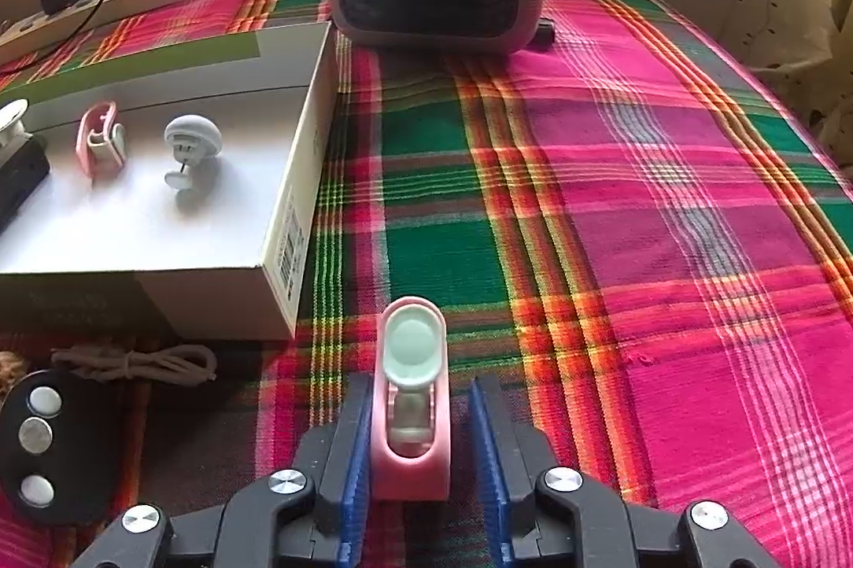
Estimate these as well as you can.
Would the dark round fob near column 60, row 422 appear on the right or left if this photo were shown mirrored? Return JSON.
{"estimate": "right"}
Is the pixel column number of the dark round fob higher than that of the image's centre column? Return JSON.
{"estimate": "no"}
